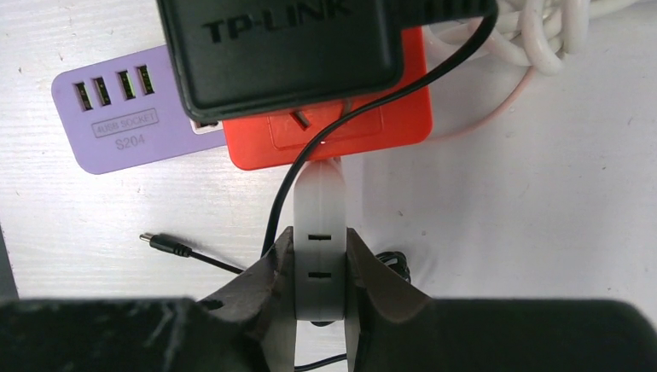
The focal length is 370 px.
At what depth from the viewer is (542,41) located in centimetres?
16.9

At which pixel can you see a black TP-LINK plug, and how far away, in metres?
[278, 43], 0.059 metres

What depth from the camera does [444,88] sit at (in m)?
0.18

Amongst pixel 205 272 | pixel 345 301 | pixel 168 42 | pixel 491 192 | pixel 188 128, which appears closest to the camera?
pixel 168 42

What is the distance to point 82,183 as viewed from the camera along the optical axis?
221 mm

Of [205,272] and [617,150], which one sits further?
[205,272]

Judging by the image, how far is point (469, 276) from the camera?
202 millimetres

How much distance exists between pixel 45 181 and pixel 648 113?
0.33 m

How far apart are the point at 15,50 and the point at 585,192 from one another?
31.9cm

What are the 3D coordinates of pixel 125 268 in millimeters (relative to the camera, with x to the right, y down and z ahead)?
(-129, 52, 229)

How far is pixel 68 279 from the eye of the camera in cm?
23.7

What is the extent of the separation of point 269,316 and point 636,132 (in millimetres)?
194

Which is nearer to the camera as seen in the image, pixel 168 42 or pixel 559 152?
pixel 168 42

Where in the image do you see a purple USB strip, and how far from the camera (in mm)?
(125,119), 167 mm

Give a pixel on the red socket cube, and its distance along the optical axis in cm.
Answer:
(362, 131), 10.6 cm

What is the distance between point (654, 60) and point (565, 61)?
0.123 feet

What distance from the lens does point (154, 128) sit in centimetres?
16.7

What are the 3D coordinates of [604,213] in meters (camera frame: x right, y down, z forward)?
(0.139, 0.014, 0.186)

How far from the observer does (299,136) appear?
10.7cm

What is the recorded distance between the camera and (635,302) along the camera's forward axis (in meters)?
0.19
